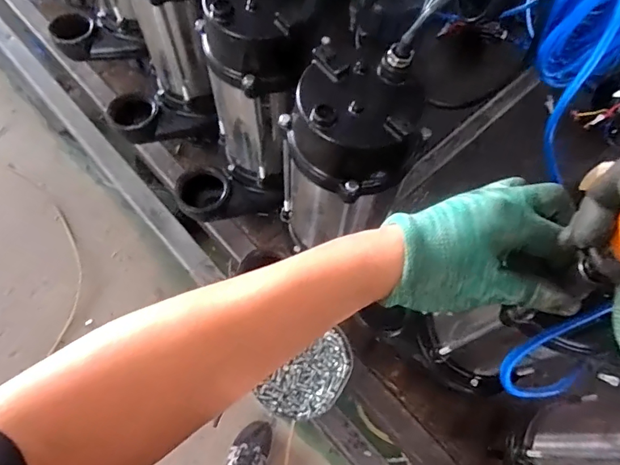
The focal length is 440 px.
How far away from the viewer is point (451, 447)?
0.59 meters

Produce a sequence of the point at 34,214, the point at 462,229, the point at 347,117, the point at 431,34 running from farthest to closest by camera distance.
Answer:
the point at 34,214 > the point at 431,34 > the point at 347,117 > the point at 462,229

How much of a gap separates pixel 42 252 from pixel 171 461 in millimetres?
961

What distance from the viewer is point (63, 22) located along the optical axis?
0.73 m

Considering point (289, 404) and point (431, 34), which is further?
point (431, 34)

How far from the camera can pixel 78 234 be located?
1.70 meters

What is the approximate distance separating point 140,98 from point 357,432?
570 mm

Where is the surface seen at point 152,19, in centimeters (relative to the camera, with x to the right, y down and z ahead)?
(-20.2, -27.4, 56.9)

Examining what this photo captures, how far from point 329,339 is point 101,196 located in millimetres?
1417

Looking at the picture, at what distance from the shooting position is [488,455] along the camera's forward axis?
0.58 meters

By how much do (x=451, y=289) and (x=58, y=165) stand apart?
5.952ft

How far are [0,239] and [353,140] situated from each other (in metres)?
1.73

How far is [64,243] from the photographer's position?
5.767 feet

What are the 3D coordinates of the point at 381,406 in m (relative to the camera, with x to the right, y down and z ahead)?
(0.097, 0.236, 0.607)

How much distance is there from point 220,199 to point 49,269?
4.756ft

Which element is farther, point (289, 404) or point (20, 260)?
point (20, 260)

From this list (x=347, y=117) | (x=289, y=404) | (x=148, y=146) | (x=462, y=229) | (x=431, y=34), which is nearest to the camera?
(x=462, y=229)

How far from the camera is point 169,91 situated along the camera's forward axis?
682 millimetres

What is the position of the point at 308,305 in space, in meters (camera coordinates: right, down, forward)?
(-0.001, 0.046, 0.281)

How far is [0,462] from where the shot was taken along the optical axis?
21.8cm

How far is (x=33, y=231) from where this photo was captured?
169.2 centimetres

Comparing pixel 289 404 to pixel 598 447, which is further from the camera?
pixel 289 404

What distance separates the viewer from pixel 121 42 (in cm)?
77.2
